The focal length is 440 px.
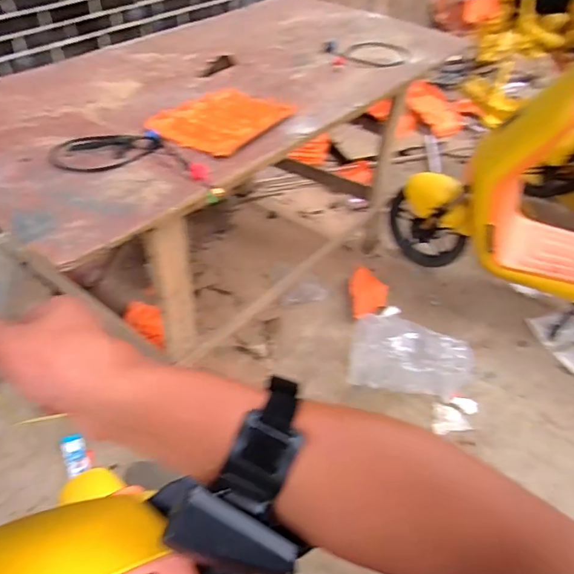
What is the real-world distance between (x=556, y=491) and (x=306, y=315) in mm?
1047

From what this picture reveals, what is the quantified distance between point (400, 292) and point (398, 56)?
0.990m

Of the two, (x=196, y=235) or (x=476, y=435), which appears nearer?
(x=476, y=435)

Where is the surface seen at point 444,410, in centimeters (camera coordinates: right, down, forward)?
(53.5, 43.7, 152.3)

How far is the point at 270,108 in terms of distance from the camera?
4.204ft

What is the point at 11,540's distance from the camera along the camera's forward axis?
0.870ft

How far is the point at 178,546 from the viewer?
0.720 feet

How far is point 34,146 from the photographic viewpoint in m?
1.088

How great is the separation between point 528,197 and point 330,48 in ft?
4.327

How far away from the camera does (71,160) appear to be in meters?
1.070

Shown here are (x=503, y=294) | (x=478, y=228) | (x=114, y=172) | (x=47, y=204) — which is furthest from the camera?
(x=503, y=294)

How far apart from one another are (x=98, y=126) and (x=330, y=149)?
1.756 metres

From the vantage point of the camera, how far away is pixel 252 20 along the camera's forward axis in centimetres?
180.2

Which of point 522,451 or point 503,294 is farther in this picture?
point 503,294

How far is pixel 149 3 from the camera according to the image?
90.55 inches

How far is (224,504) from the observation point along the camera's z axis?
22.6cm

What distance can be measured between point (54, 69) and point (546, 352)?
77.74 inches

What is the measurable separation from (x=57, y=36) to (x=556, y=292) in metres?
2.274

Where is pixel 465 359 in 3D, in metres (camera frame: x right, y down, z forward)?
(0.583, 0.255, 1.497)

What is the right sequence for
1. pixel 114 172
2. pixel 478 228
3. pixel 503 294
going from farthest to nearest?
pixel 503 294
pixel 478 228
pixel 114 172

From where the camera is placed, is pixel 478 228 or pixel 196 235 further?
pixel 196 235

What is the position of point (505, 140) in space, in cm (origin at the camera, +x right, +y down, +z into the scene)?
(67.4, -43.6, 153.8)

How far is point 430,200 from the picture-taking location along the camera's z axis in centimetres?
182.0
